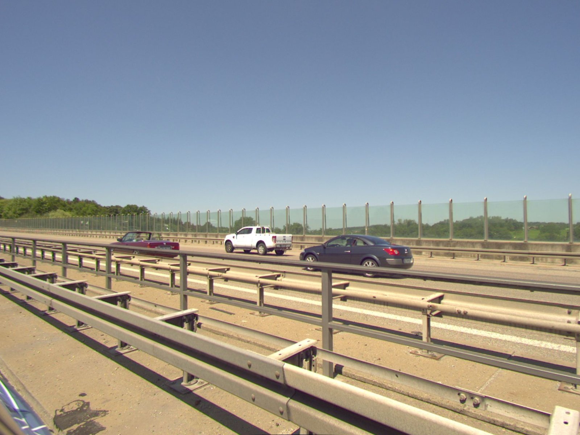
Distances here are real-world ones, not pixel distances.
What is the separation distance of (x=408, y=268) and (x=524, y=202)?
12.9 metres

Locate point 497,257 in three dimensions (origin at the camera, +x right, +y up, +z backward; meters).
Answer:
(11.79, -2.21, -20.32)

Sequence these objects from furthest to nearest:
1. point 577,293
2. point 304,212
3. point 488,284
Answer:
point 304,212, point 488,284, point 577,293

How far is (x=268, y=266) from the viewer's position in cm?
1518

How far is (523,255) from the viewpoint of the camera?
1855 centimetres

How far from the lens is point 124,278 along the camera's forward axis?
31.5 ft

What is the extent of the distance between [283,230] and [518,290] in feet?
48.5

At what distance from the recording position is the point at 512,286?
10265mm

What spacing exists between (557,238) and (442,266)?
12.8m

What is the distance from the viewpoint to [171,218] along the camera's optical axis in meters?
45.4

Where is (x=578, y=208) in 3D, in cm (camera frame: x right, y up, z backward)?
(1459, 45, -1808)

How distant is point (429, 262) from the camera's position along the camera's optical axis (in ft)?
34.0

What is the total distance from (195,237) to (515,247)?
31483mm

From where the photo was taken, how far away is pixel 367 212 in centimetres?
2640

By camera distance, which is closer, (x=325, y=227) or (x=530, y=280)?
(x=530, y=280)

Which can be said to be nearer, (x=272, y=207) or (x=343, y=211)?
(x=343, y=211)

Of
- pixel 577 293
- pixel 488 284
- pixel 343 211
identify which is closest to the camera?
pixel 577 293

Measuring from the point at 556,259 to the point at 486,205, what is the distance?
4397 mm

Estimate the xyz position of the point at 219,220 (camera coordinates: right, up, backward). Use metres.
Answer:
(-7.51, -0.35, -38.92)

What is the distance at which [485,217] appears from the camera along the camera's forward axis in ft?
68.7

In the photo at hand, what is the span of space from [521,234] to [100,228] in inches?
2351

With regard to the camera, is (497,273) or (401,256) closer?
(401,256)

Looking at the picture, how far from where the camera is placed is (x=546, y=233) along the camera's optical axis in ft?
62.4
